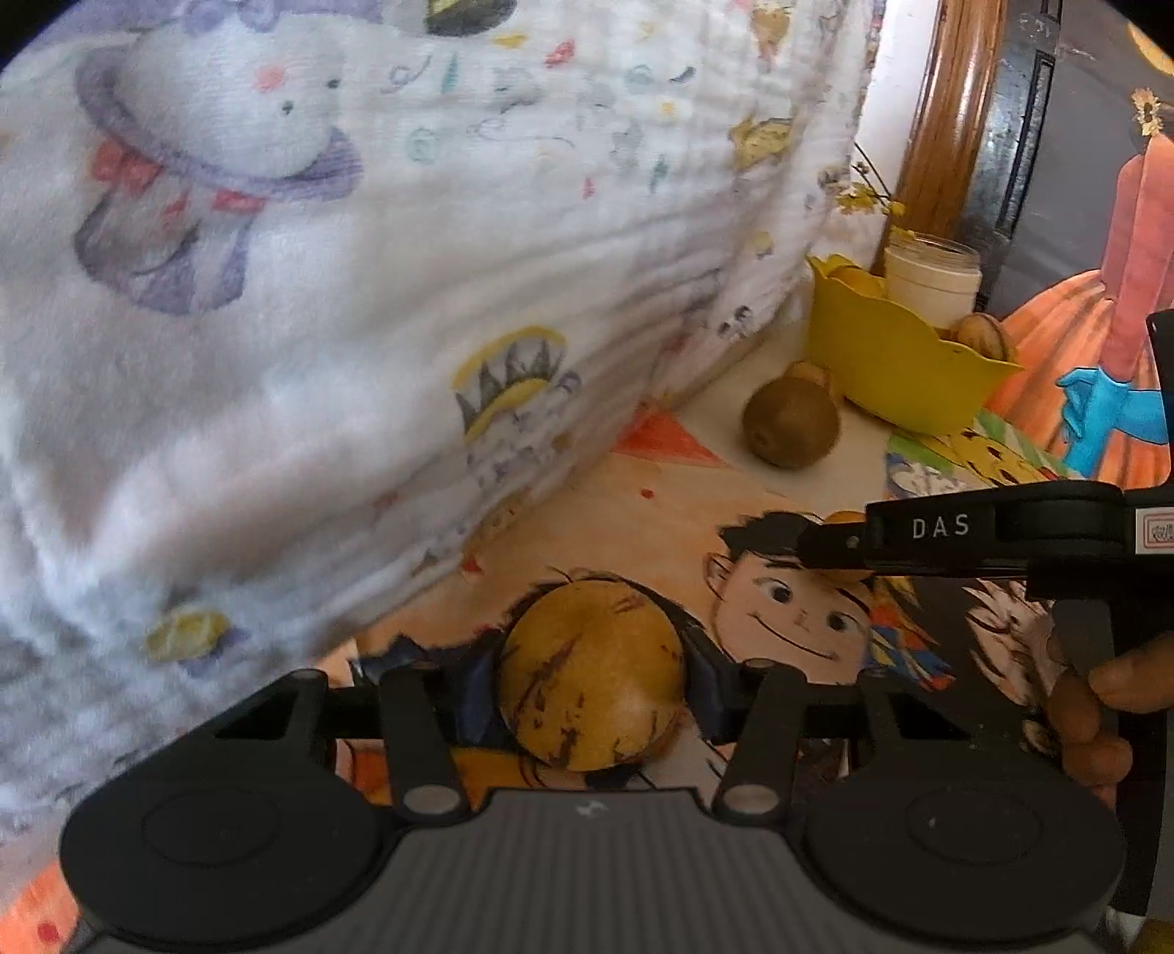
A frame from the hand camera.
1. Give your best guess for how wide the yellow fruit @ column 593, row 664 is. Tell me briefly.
The breadth of the yellow fruit @ column 593, row 664 is about 44mm.
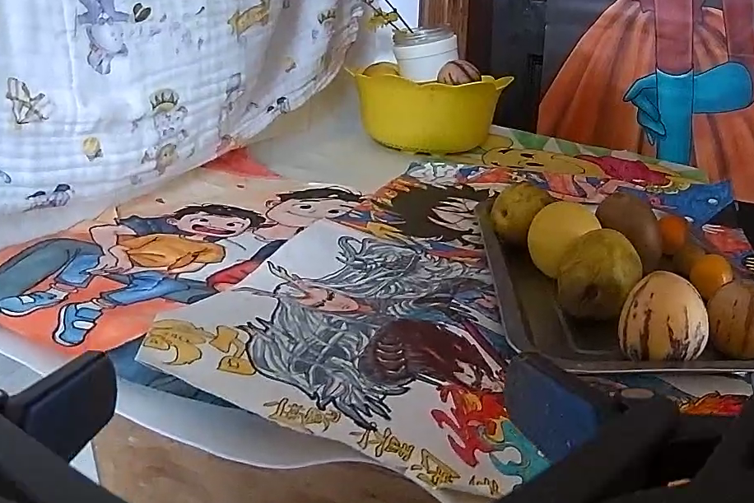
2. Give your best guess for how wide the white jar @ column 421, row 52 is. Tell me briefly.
The breadth of the white jar @ column 421, row 52 is about 77mm.
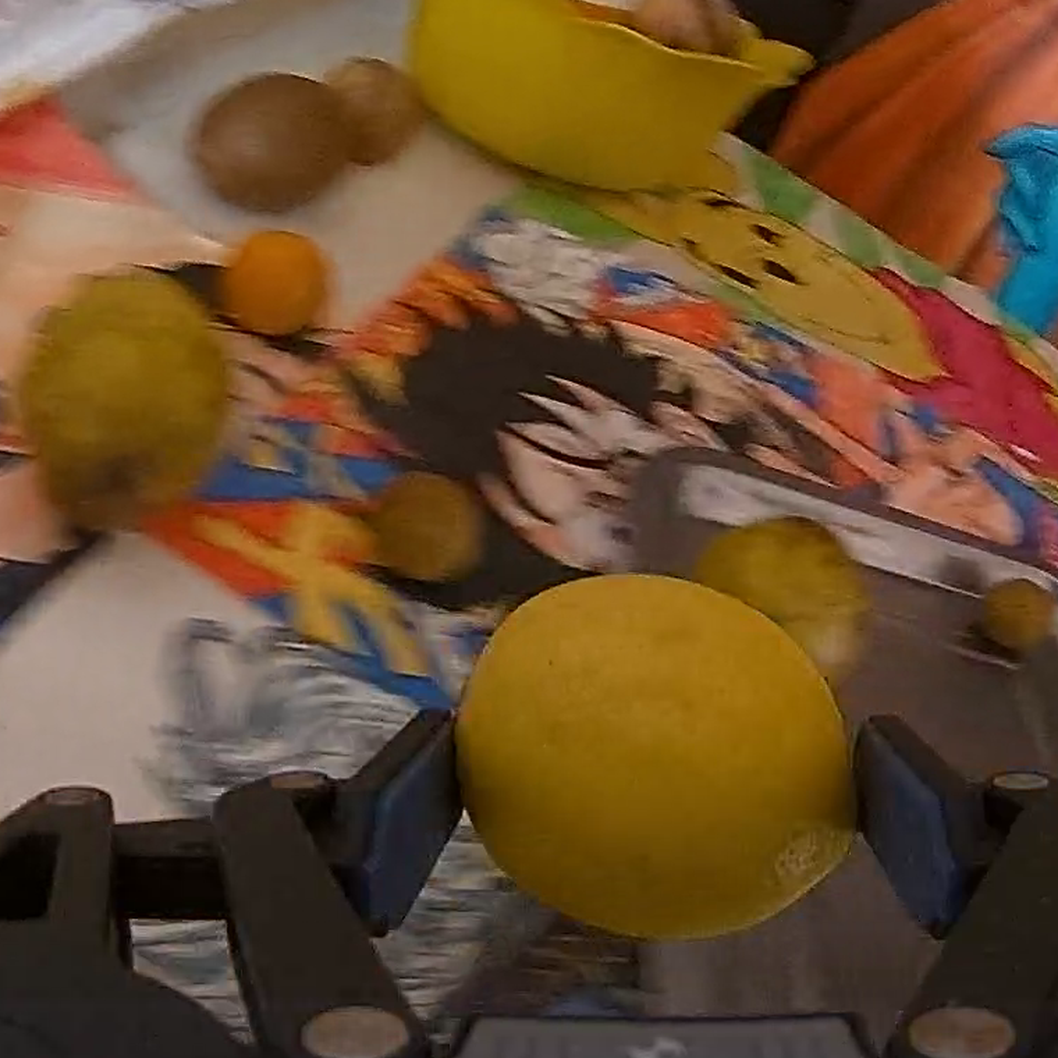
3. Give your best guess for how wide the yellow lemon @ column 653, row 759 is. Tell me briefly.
The breadth of the yellow lemon @ column 653, row 759 is about 52mm.
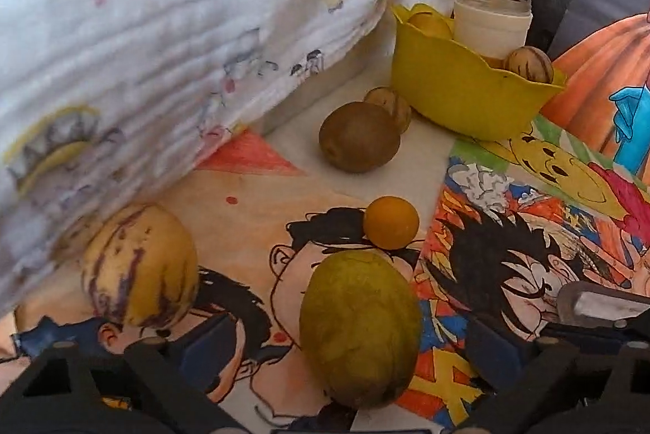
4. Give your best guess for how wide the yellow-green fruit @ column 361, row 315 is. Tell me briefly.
The breadth of the yellow-green fruit @ column 361, row 315 is about 48mm.
